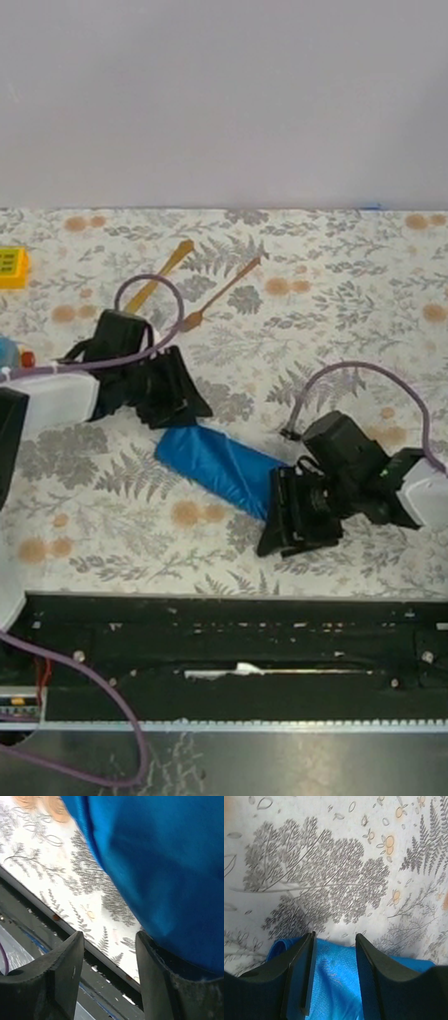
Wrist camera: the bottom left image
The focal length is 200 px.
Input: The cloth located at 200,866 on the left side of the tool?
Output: nope
